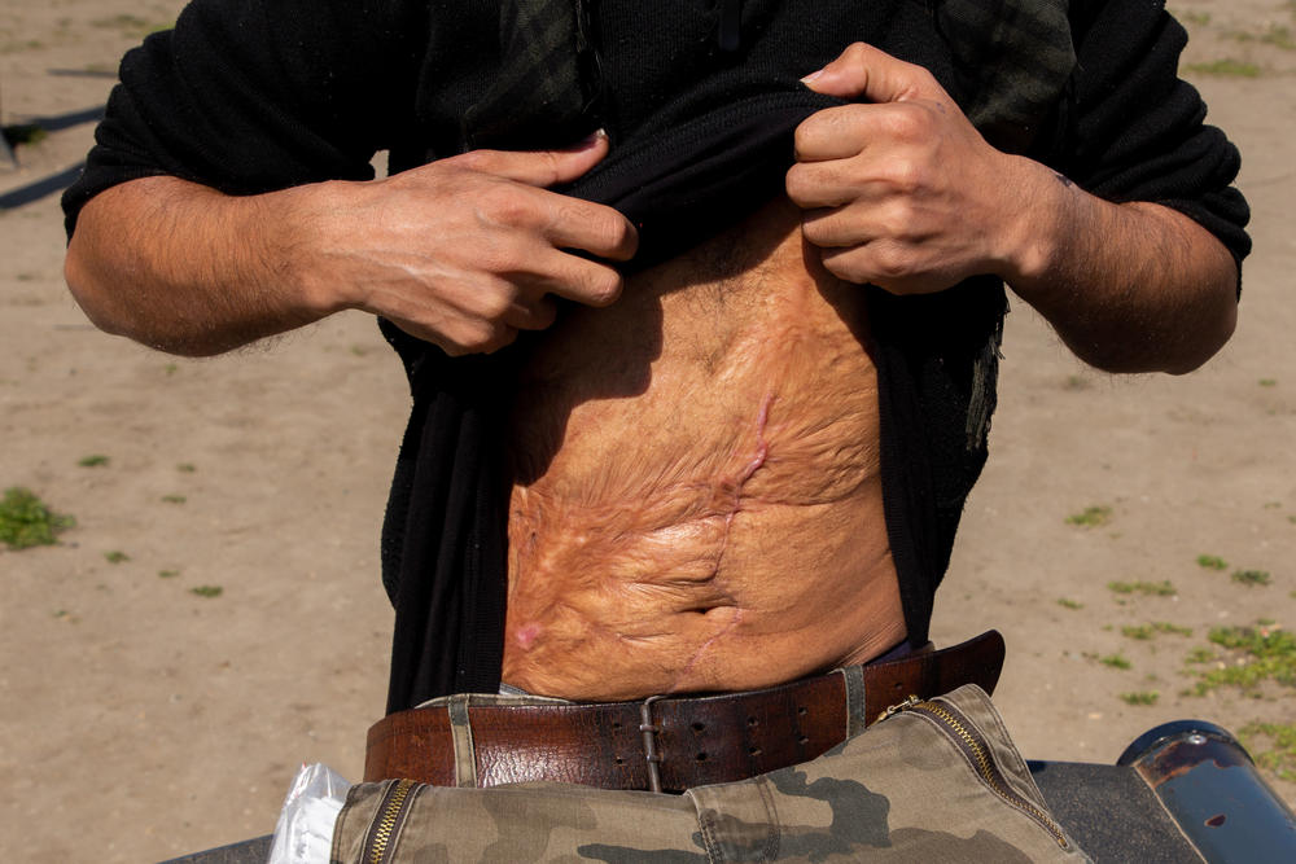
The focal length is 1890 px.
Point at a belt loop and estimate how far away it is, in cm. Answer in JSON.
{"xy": [463, 741], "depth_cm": 106.5}
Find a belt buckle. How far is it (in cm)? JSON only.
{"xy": [651, 741], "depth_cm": 106.3}
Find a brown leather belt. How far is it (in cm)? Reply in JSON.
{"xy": [665, 729], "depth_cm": 106.6}
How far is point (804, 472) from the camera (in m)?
1.105
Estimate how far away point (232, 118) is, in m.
1.046
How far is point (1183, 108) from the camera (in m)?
1.111
